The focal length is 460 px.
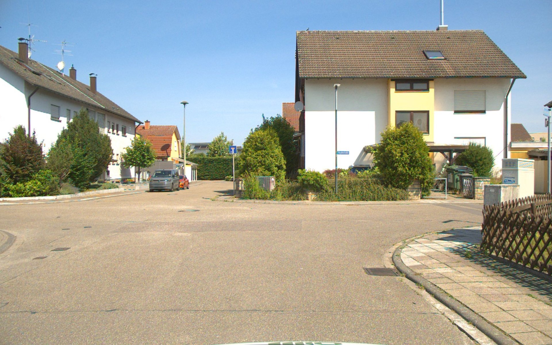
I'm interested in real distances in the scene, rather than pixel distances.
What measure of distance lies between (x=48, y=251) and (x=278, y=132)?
27.0 m

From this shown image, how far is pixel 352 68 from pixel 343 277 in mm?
23702

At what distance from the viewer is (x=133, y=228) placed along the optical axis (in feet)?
39.8

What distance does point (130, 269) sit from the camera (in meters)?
7.14

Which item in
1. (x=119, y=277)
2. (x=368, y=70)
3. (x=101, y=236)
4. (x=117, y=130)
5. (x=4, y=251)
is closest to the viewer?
(x=119, y=277)

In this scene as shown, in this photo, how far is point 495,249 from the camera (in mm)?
7778

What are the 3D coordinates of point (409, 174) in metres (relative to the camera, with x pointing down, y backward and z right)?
(0.19, -21.64, 6.02)

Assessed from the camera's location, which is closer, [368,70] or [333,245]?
[333,245]

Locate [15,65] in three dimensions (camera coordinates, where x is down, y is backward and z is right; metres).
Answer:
(-6.57, -30.56, -17.43)

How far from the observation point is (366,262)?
7.80m

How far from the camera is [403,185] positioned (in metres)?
21.8

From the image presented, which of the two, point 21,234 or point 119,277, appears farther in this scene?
point 21,234

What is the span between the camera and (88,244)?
31.7 feet

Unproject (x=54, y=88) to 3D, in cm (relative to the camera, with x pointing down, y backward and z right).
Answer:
(-529, -3157, -1538)

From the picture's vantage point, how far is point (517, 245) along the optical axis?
708cm

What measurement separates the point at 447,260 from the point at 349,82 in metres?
22.4

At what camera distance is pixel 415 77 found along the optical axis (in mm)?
27691

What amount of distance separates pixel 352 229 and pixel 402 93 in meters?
18.4

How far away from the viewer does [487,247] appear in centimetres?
789

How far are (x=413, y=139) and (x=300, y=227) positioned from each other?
11.4 m

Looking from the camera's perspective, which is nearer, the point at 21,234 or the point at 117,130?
the point at 21,234

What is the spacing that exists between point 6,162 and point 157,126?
48749mm

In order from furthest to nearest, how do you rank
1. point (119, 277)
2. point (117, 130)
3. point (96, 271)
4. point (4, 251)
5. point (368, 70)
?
1. point (117, 130)
2. point (368, 70)
3. point (4, 251)
4. point (96, 271)
5. point (119, 277)
